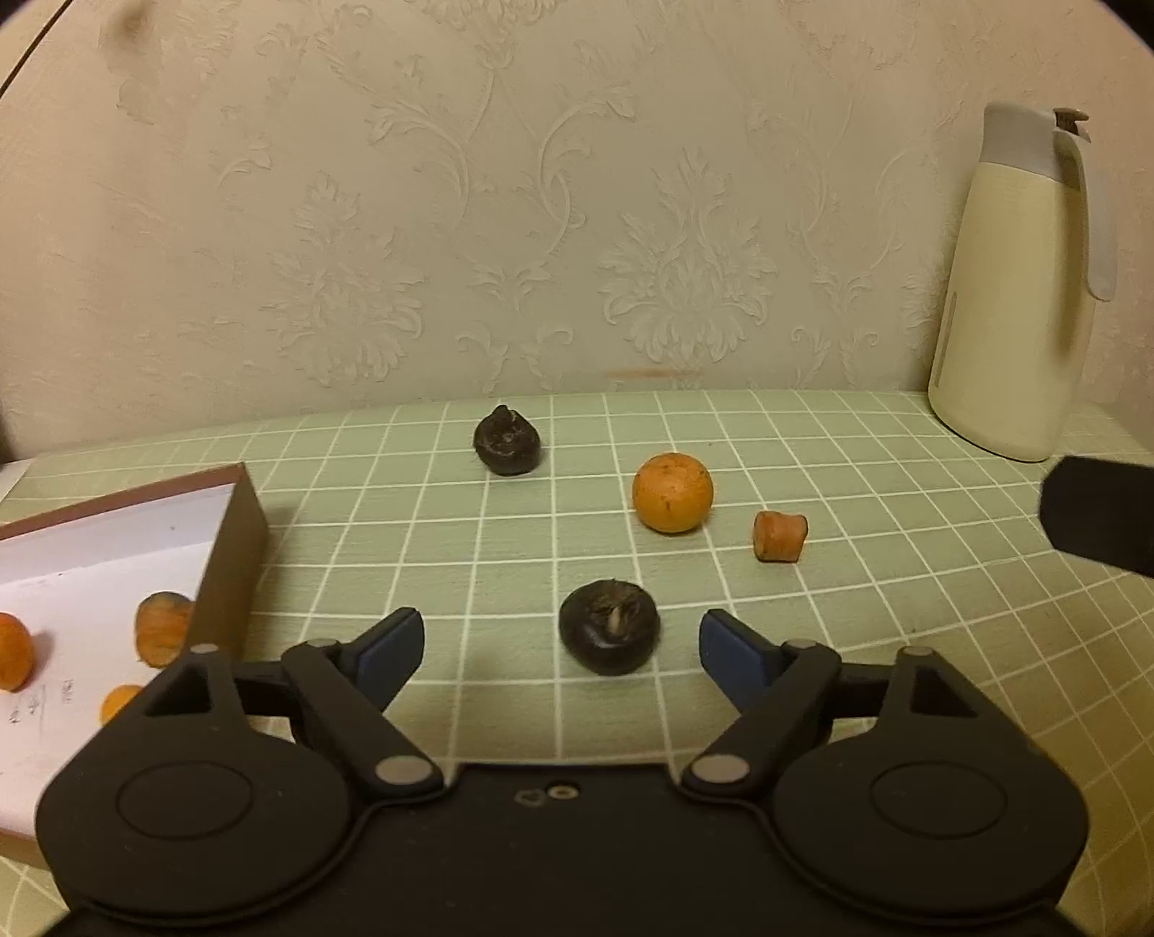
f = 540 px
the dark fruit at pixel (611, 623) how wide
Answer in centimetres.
about 3.7 cm
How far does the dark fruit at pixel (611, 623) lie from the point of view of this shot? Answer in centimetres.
about 18.9 cm
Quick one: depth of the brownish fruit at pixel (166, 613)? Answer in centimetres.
about 18.0 cm
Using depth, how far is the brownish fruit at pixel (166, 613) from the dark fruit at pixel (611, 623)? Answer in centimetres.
about 18.9 cm
